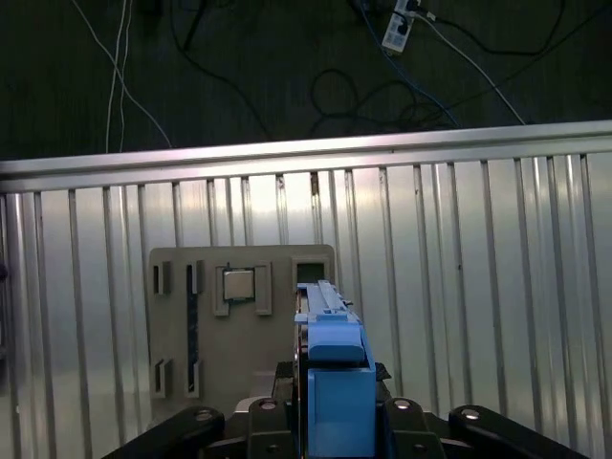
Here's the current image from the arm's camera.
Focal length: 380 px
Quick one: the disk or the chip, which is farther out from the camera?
the chip
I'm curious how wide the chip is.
about 3.2 centimeters
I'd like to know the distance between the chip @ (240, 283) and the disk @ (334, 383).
about 31.2 centimeters
